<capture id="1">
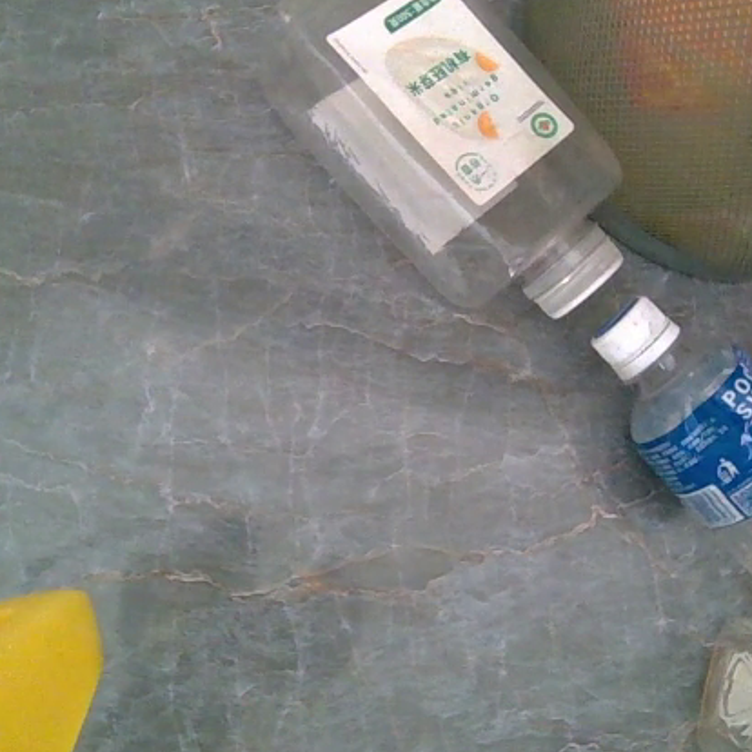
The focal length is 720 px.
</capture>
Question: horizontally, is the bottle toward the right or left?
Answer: Right.

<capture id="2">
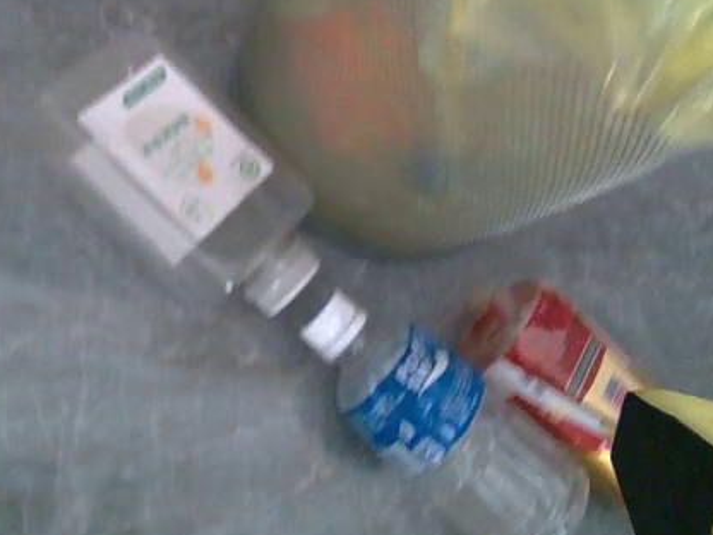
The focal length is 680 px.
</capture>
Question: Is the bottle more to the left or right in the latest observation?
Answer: Right.

